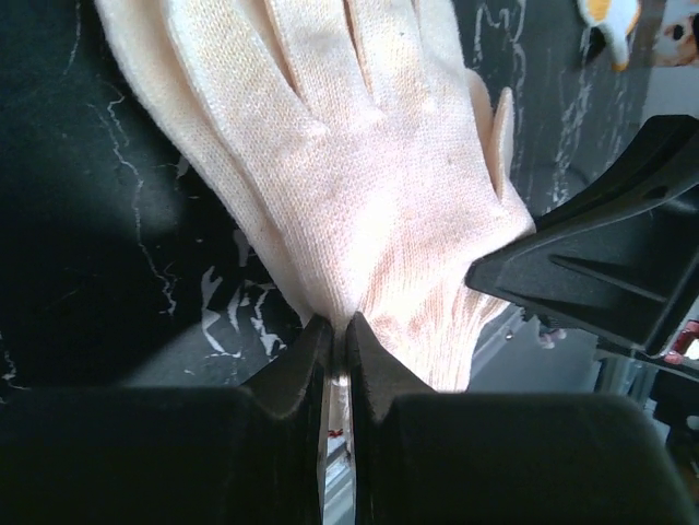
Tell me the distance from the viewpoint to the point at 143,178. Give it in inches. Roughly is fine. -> roughly 5 in
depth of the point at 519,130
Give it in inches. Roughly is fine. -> roughly 12 in
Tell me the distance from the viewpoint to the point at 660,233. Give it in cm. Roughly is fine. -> roughly 18 cm
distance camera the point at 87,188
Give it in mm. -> roughly 113 mm
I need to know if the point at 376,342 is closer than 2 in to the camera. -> no
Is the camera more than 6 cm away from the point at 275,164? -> yes
